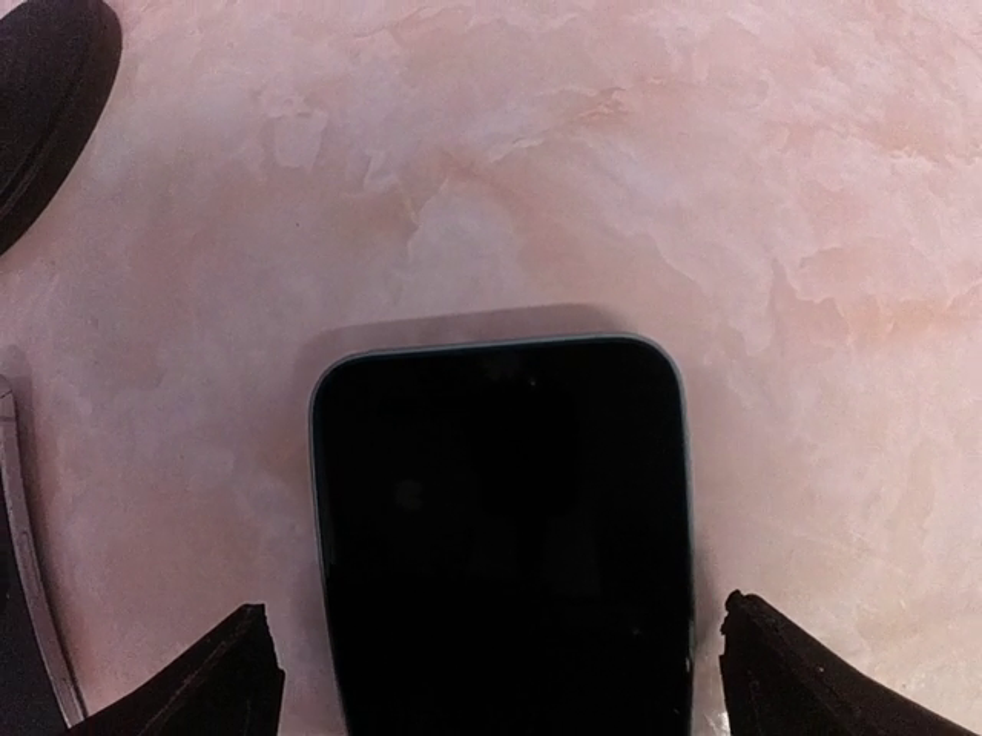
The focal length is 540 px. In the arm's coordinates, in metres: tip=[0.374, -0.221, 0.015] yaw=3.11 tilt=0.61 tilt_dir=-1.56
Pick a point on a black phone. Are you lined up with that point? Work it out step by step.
Black phone: at (499, 522)
Spot straight below the gripper: (499, 637)
Offset right in the picture ~ 0.000 m
Offset up in the picture ~ 0.023 m
Picture right, in the arm's axes = (cos(yaw), sin(yaw)) = (cos(3.11), sin(3.11)) = (-1.000, 0.032)
Picture up, in the arm's axes = (-sin(yaw), cos(yaw)) = (-0.032, -1.000)
Move = offset right * picture right + offset up * picture up = 0.000 * (-1.000, 0.032) + 0.023 * (-0.032, -1.000) = (-0.001, -0.023) m
Goal = tip + move = (0.374, -0.221) + (-0.001, -0.023) = (0.373, -0.244) m
Length of the move = sqrt((-0.001)**2 + (-0.023)**2) = 0.023 m
Lined up (within 0.02 m)? 0.023 >= 0.02, so no
